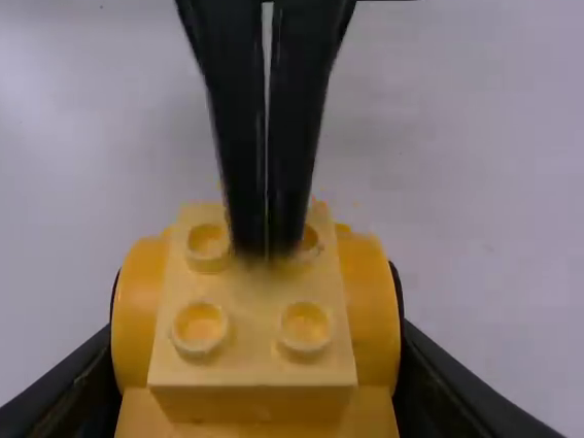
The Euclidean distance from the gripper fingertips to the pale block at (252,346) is 3.2 cm.
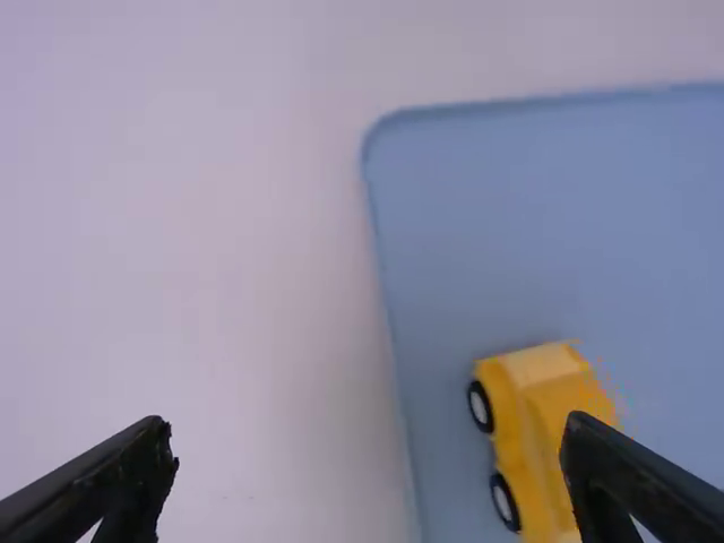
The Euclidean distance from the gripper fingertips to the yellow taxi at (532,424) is 14.1 cm.
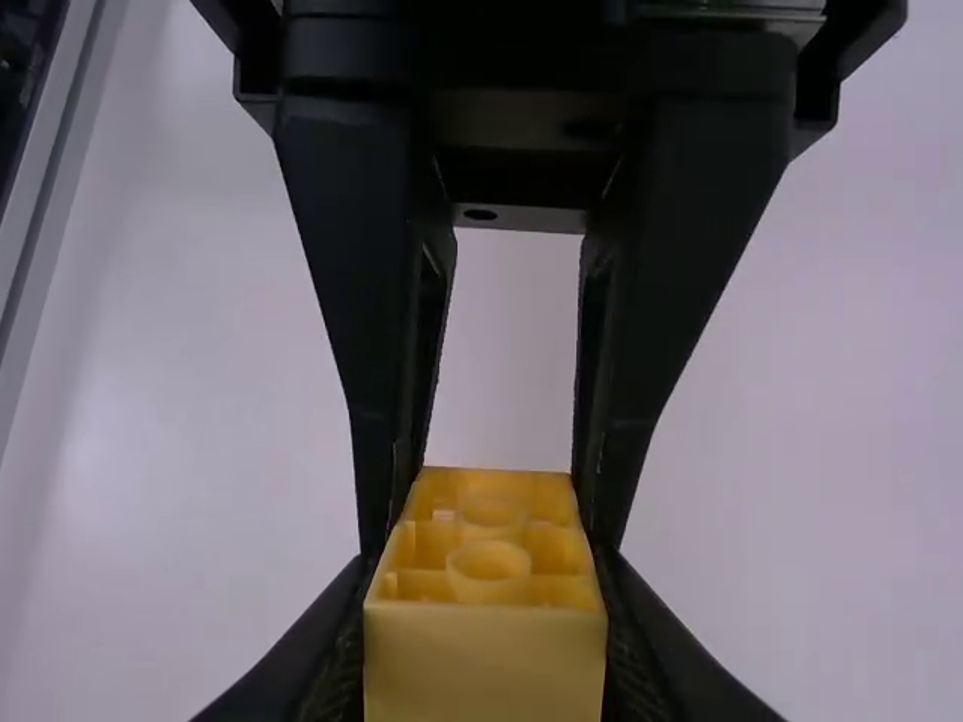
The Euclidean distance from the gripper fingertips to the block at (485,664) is 1.9 cm.
